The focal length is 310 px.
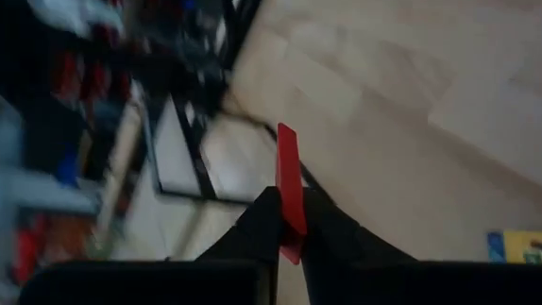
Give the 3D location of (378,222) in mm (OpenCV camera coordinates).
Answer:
(93, 61, 267)

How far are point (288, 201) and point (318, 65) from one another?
327 millimetres

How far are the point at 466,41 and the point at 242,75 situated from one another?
1.350ft

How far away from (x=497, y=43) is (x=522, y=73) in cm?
3.0

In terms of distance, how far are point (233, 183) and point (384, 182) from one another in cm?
30.1

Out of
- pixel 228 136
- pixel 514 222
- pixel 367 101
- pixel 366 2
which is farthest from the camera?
pixel 228 136

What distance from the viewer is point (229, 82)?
0.630 m

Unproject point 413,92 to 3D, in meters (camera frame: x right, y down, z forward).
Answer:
(0.123, -0.052, 0.266)

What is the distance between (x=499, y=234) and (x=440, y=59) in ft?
0.462

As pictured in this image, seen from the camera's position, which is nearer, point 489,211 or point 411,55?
point 489,211

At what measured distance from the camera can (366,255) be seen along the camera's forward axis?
0.061 metres

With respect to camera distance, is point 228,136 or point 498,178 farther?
point 228,136

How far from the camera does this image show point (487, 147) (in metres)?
0.208

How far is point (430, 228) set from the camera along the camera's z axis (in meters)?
0.229

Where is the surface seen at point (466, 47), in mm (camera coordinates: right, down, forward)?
(149, -80, 234)

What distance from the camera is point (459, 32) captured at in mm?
242

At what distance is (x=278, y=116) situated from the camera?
0.444 meters

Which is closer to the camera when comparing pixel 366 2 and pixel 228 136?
pixel 366 2

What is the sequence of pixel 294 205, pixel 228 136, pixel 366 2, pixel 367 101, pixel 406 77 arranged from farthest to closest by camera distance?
pixel 228 136
pixel 366 2
pixel 367 101
pixel 406 77
pixel 294 205

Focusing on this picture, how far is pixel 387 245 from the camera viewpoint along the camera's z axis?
0.066 meters

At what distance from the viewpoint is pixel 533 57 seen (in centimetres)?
19.8

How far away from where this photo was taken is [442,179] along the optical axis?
0.750 ft

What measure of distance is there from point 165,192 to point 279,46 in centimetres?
35.0
